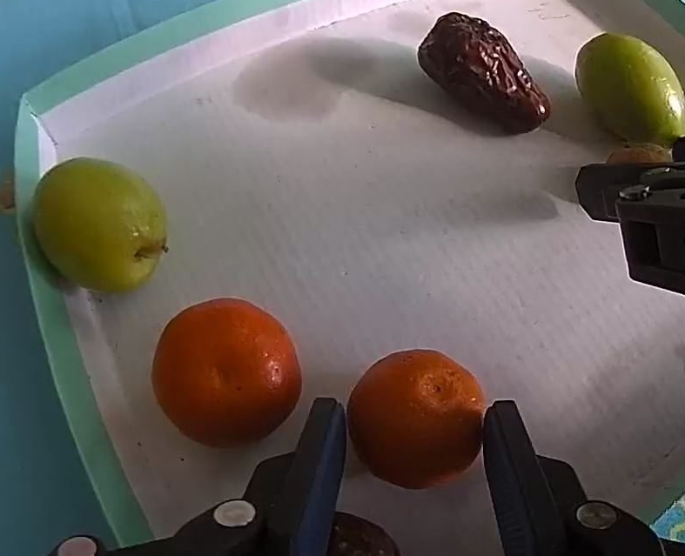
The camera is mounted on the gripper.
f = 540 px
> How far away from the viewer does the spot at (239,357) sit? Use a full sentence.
The spot at (239,357) lies at roughly 124 millimetres from the camera.
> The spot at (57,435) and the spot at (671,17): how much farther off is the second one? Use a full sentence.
The depth gap between the spot at (57,435) and the farther spot at (671,17) is 55 millimetres.
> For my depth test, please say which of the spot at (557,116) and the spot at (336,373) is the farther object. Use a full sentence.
Comparing the spot at (336,373) and the spot at (557,116), the more distant object is the spot at (557,116).
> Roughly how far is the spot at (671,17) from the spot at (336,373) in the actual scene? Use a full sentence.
A string stretched from the spot at (671,17) to the spot at (336,373) would measure 231 millimetres.
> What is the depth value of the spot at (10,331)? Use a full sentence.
The camera sees the spot at (10,331) at a depth of 166 millimetres.
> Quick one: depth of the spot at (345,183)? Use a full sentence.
From the lens, the spot at (345,183) is about 182 millimetres away.
